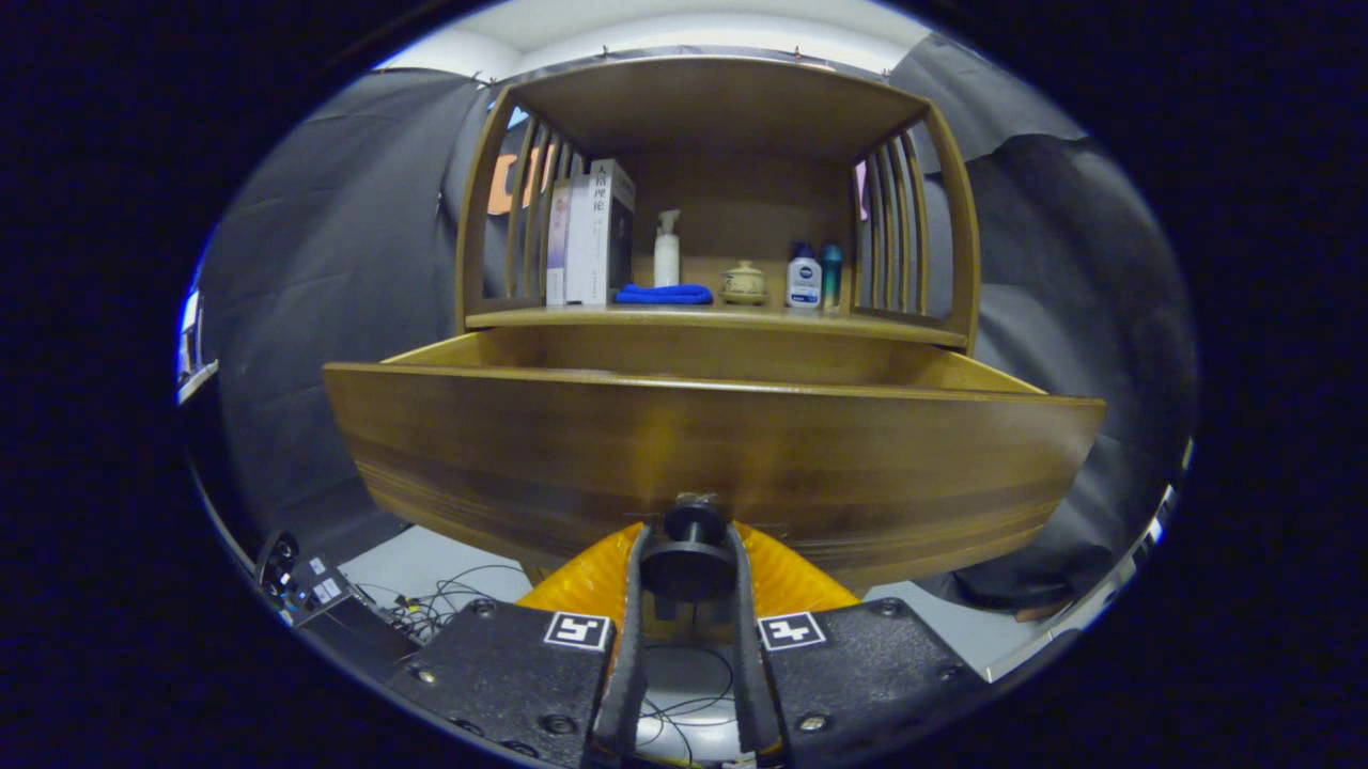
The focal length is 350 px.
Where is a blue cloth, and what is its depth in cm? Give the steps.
Position in the image: (677, 295)
Edge pixels: (617, 293), (711, 295)
Size in pixels = √((711 - 617)² + (295 - 293)²) = 94 px
Real size ≈ 13.6 cm
Depth = focal length · real size / size in pixels = 350 · 13.6 / 94 = 50.6 cm
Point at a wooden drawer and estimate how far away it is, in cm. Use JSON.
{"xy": [890, 455], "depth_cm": 13.8}
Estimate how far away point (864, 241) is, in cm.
53.0
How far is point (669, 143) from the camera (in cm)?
48.5
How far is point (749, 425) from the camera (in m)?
0.134
